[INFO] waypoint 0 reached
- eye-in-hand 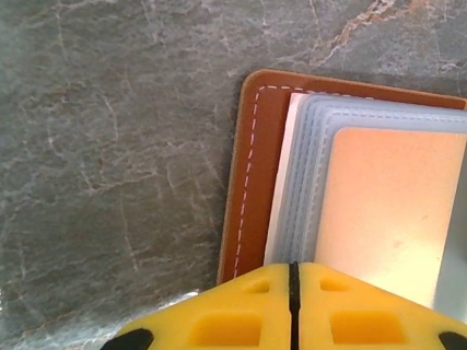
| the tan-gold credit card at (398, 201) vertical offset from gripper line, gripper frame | Up 1.3 cm. |
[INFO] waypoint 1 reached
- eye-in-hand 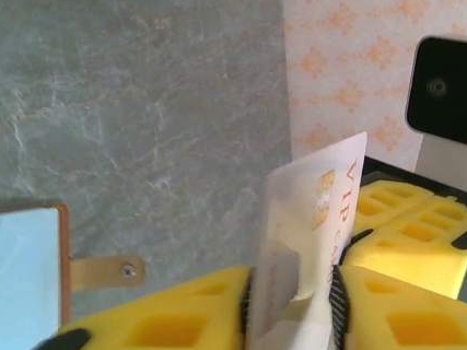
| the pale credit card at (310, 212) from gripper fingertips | 2.0 cm. |
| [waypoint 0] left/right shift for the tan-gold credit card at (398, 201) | Right 2.4 cm. |
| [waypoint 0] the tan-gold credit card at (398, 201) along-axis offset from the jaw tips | 1.4 cm. |
